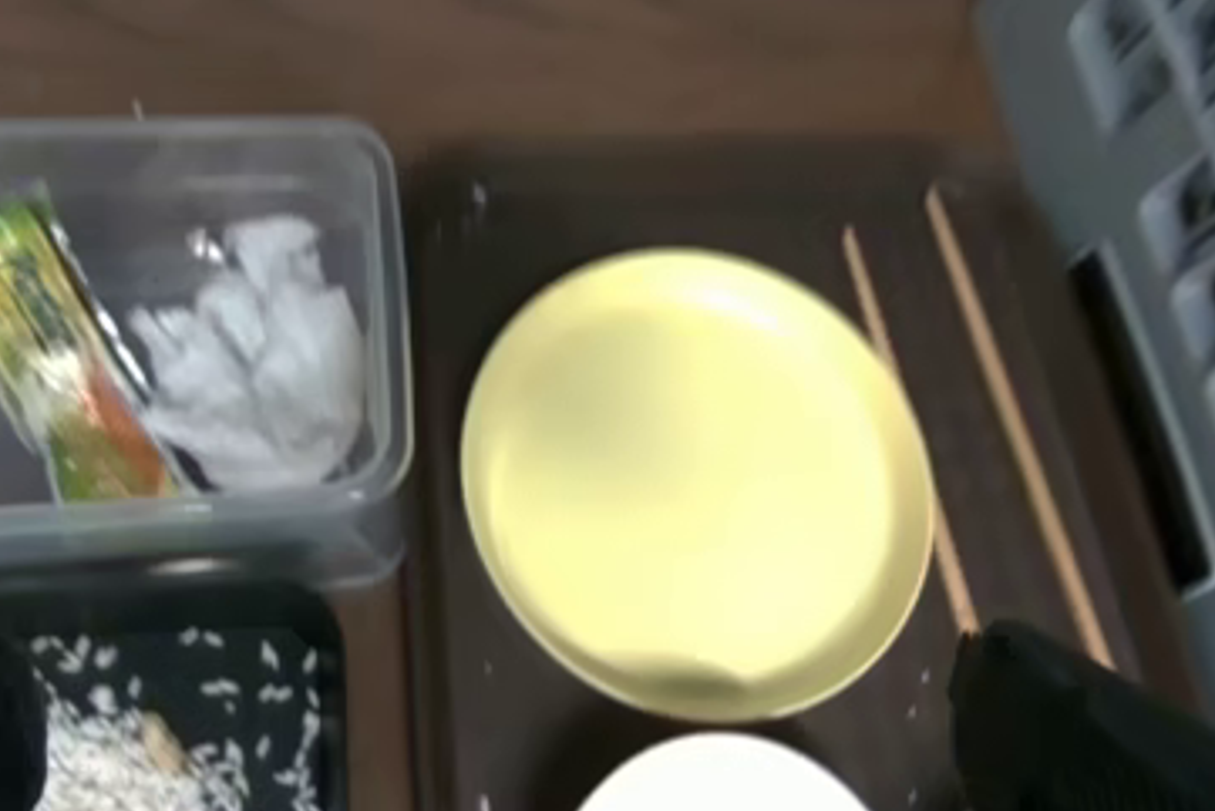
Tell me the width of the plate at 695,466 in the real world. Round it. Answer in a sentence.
I'd say 0.19 m.

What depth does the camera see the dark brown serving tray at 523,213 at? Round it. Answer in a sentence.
The camera is 0.48 m from the dark brown serving tray at 523,213.

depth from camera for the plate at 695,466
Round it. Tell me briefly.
Looks like 0.44 m.

